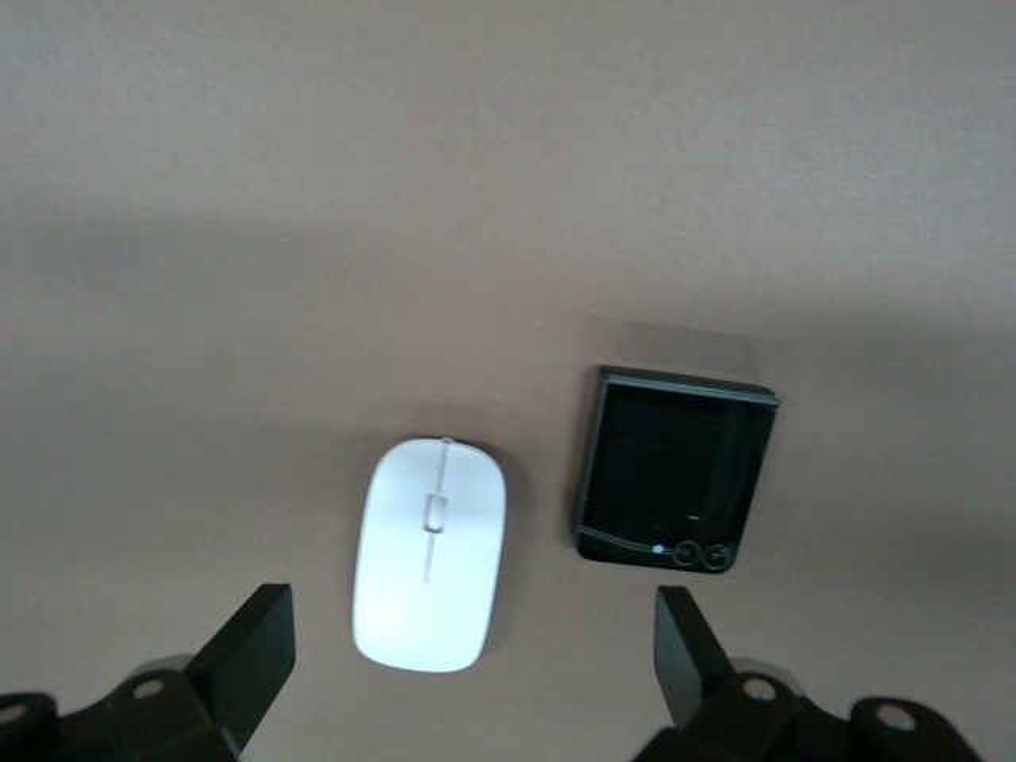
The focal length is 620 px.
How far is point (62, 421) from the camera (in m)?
0.253
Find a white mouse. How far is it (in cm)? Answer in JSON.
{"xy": [431, 553], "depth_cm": 24.7}
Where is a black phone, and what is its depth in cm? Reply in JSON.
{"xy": [673, 469], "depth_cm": 25.0}
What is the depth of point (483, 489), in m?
0.246
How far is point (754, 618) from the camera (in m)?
0.283
